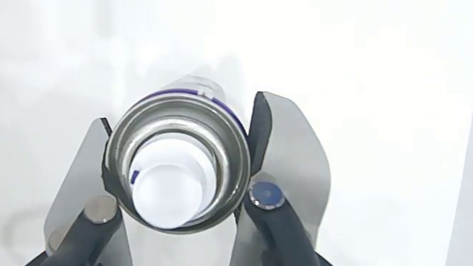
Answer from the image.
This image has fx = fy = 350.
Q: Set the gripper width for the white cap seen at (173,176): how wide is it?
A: 21 mm
